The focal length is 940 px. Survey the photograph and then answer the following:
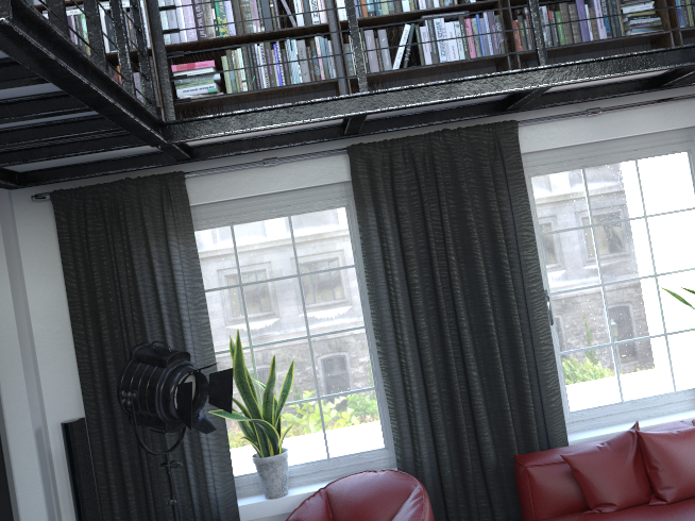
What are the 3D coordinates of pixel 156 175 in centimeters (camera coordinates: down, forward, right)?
(-44, 496, -99)

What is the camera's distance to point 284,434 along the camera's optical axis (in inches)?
201

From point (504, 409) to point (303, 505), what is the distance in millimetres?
1154

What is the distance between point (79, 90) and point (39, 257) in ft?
8.32

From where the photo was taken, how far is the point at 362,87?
4.16 metres

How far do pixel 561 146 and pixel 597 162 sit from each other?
10.7 inches

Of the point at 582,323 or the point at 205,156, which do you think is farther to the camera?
the point at 582,323

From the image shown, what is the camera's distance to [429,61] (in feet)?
15.9

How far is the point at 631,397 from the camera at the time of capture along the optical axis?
5337 mm

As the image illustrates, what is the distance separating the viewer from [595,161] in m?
5.28

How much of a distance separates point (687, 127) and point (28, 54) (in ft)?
13.4

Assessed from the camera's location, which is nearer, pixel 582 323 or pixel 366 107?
pixel 366 107

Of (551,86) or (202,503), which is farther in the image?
(202,503)

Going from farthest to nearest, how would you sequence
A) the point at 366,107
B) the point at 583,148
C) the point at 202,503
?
the point at 583,148
the point at 202,503
the point at 366,107

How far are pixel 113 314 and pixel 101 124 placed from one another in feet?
5.31

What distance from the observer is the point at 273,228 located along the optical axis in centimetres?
523

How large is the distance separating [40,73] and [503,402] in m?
3.31

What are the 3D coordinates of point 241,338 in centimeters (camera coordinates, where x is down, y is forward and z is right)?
(42, 523, -57)

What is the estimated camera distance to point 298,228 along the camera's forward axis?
17.2 ft

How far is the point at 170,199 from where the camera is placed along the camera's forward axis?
4965mm

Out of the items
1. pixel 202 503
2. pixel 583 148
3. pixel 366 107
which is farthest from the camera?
pixel 583 148

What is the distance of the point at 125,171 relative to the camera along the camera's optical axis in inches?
197

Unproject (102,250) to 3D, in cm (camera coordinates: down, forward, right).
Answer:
(-6, 496, -126)
